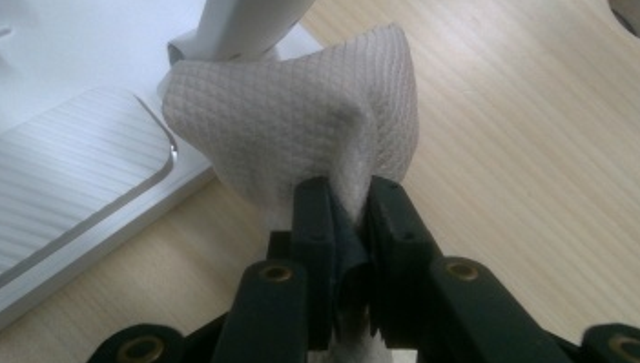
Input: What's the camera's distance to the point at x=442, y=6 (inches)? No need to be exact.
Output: Around 9 inches.
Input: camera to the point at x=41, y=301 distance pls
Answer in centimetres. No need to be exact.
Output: Around 12 centimetres.
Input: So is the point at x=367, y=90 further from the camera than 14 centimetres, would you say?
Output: Nope.
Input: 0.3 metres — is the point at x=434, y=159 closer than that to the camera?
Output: Yep.
